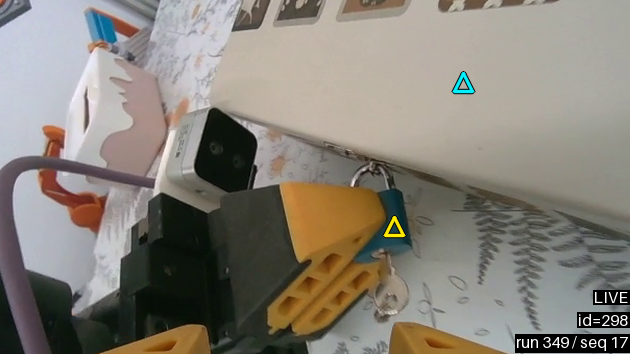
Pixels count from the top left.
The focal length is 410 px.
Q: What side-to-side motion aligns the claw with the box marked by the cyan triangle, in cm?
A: right by 4.7
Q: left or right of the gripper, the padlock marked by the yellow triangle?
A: right
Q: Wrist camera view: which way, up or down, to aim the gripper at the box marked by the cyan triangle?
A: up
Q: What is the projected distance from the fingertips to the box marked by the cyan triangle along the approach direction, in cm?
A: 5.0
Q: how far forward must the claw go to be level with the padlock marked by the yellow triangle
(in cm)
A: 6.9
